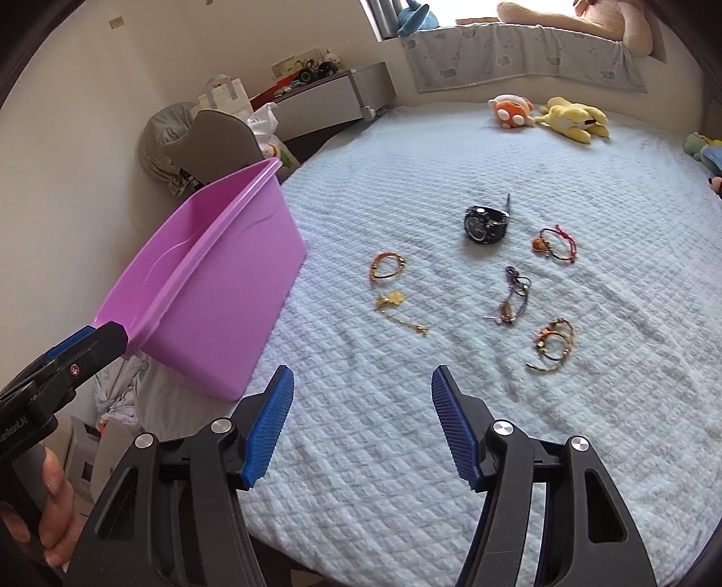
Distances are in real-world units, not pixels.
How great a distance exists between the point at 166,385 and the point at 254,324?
0.242 meters

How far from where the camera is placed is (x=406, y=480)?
22.1cm

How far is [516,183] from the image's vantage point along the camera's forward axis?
452mm

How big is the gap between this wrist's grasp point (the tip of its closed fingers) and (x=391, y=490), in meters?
0.163

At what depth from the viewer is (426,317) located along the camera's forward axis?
335mm

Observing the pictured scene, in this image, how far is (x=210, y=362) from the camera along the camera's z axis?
28.6 centimetres

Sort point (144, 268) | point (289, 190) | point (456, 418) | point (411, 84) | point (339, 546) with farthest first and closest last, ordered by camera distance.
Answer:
point (411, 84) → point (289, 190) → point (144, 268) → point (339, 546) → point (456, 418)

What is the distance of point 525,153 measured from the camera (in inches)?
20.28

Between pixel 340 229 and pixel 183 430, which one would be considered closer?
pixel 183 430

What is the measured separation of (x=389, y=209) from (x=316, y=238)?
0.152 metres

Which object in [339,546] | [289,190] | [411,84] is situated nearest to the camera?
[339,546]

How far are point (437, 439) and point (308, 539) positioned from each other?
170 millimetres

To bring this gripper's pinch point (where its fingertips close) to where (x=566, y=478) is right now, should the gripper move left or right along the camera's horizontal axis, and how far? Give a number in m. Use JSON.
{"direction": "right", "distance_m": 0.057}

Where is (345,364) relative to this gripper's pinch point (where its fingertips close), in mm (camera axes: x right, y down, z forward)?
(-21, 30, 197)

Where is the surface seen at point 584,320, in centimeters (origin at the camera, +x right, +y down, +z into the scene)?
(26.1, 1.5, 25.1)

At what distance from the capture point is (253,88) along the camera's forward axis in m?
1.151

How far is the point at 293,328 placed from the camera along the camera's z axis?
15.38 inches

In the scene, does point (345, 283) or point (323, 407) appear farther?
point (345, 283)

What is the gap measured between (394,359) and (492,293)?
0.478 ft

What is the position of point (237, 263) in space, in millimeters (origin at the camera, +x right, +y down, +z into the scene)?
(-157, -56, 319)

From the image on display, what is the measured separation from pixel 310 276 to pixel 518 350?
1.091 feet

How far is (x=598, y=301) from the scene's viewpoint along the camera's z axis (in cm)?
25.4

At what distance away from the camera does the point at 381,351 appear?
12.71 inches

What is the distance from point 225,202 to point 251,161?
482 millimetres

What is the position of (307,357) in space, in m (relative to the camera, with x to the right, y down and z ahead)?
(-0.071, 0.063, 0.348)

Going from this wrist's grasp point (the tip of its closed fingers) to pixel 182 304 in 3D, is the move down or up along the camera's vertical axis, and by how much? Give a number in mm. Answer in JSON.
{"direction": "up", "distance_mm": 41}

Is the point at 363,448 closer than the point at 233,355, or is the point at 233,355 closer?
the point at 363,448
